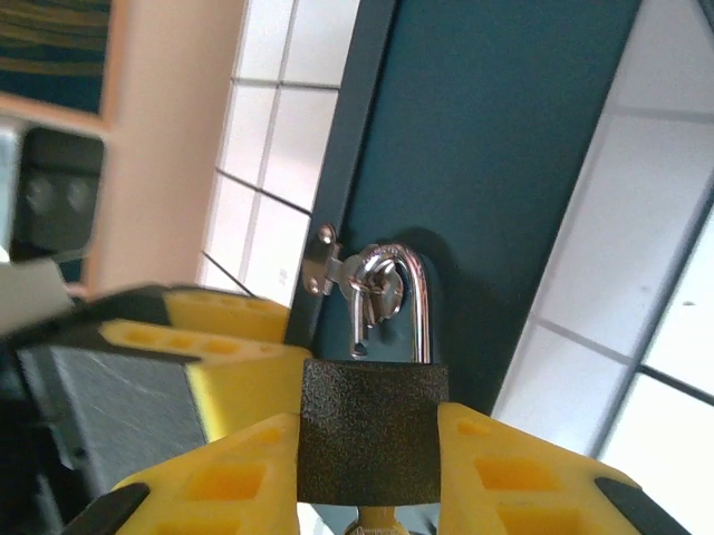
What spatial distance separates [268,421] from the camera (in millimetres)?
84

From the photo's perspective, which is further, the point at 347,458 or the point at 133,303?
the point at 133,303

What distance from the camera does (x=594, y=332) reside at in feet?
0.640

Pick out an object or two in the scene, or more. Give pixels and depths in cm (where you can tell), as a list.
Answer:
- small dark textured padlock [374, 396]: 9.1 cm
- small brassy stub [379, 519]

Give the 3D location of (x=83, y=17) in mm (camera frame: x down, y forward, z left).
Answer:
(-257, 439, 275)

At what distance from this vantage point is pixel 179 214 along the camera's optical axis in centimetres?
55.2

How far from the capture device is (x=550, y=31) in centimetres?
8.5

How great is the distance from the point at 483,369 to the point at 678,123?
0.148 meters

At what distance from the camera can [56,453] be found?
120 millimetres

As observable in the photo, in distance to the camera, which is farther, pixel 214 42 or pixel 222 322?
pixel 214 42

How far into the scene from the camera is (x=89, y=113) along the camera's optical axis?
471 millimetres

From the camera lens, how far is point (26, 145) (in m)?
0.113

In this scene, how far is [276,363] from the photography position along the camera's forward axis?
12.6cm

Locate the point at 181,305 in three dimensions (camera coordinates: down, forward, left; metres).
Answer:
(0.013, 0.168, 0.067)

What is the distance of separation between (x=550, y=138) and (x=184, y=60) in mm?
517

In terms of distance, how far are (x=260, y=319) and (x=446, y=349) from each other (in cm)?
8.4

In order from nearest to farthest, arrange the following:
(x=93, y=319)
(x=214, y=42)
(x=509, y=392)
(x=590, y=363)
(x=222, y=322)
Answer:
(x=93, y=319)
(x=222, y=322)
(x=590, y=363)
(x=509, y=392)
(x=214, y=42)

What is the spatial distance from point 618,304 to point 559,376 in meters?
0.043
